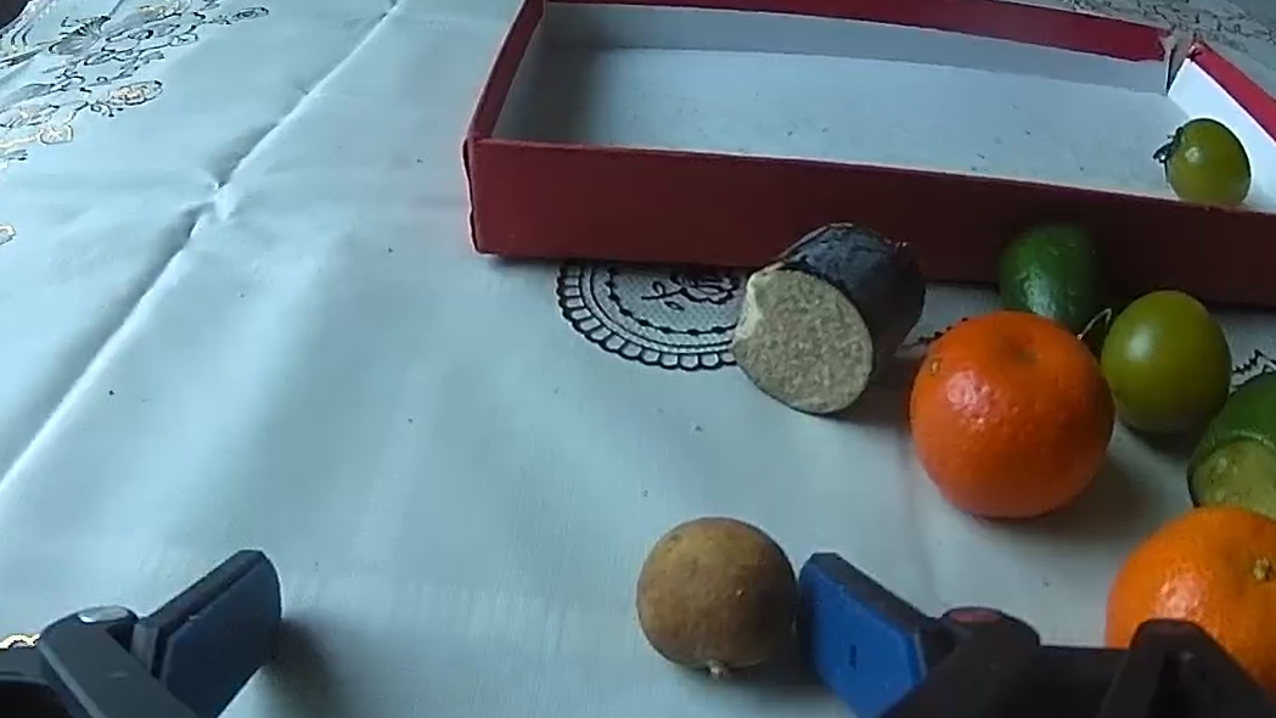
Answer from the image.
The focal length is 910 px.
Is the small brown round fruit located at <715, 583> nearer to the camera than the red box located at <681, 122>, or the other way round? That's the small brown round fruit.
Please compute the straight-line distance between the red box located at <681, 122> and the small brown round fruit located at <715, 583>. approx 21 cm
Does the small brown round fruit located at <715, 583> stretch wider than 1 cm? Yes.
